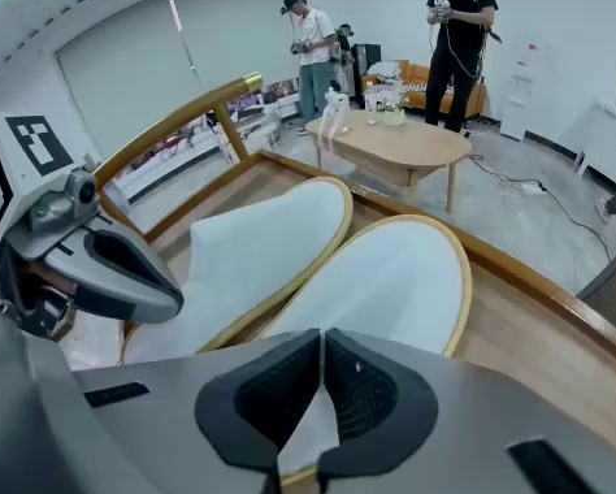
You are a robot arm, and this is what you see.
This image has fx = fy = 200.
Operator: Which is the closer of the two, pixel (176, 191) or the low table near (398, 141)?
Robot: The low table near (398, 141)
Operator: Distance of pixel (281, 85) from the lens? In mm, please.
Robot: 2710 millimetres
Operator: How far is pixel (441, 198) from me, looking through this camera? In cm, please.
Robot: 106.3 centimetres
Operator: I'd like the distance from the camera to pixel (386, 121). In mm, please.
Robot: 883 millimetres
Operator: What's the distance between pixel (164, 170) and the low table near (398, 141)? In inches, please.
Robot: 132.3 inches
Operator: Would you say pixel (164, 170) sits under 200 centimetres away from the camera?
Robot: No
